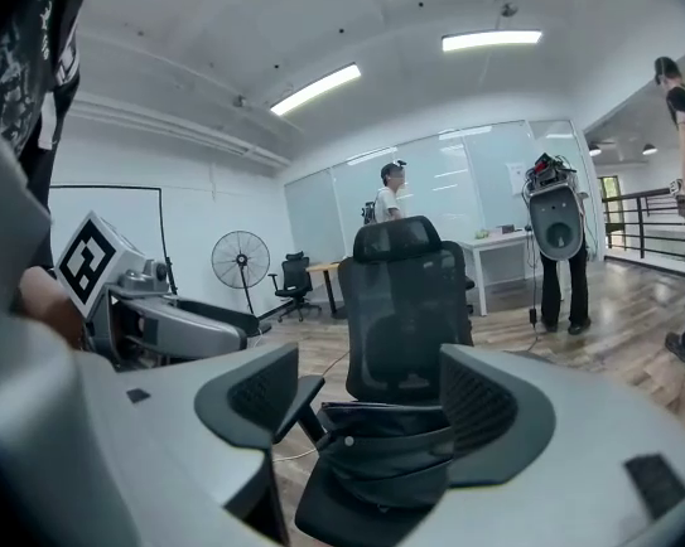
the spot at column 294, row 161 further from lens than the spot at column 362, row 111
Answer yes or no. yes
Point to a fan, then give the depth in metres. column 237, row 265, 2.6 metres
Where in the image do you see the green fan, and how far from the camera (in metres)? green fan not visible
